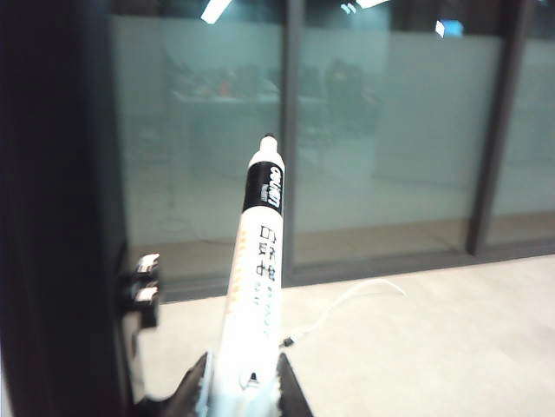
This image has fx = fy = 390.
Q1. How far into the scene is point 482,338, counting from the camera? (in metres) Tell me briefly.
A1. 1.56 m.

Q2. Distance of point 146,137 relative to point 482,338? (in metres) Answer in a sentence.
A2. I'd say 1.53 m.

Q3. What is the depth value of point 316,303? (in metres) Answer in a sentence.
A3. It's roughly 1.73 m from the lens.

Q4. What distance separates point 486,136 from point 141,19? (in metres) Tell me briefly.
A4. About 1.56 m apart.

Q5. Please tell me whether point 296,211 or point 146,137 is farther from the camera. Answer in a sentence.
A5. The more distant is point 296,211.

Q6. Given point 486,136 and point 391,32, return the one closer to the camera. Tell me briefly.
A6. Closer: point 391,32

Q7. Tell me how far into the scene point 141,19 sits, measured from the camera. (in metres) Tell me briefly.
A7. Looks like 1.38 m.

